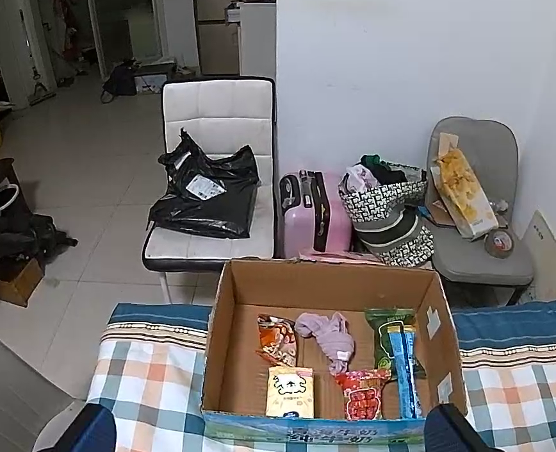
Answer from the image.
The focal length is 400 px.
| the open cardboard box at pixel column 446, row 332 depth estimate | 20.5 in |
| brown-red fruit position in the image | no brown-red fruit visible |
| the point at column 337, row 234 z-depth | 51.2 in |
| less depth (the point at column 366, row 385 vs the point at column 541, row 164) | the point at column 366, row 385 |
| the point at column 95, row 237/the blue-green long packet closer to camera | the blue-green long packet |
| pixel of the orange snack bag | column 278, row 338 |
